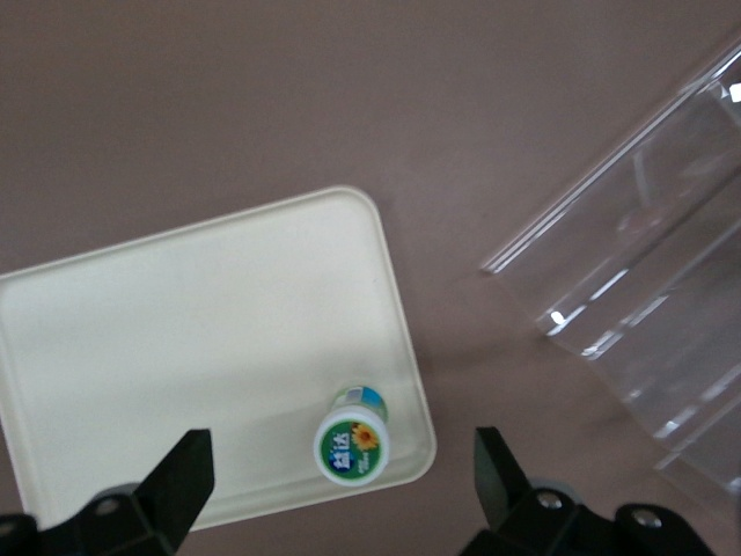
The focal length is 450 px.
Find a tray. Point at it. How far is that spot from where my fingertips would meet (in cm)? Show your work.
Where the fingertips would meet: pixel (347, 432), depth ~ 15.5 cm
Tray: pixel (174, 348), depth ~ 40.7 cm
Forward = object depth - fingertip depth = 40.7 - 15.5 = 25.2 cm
Right of the fingertips ~ -17.4 cm
Down from the fingertips ~ 1.0 cm
Distance = sqrt(forward**2 + right**2 + down**2) = sqrt(25.2**2 + (-17.4)**2 + 1.0**2) = 30.6 cm
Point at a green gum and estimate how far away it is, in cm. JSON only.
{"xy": [353, 447], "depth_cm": 32.0}
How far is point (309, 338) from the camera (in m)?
0.401
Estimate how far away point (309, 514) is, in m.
0.406
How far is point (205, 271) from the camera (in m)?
0.404
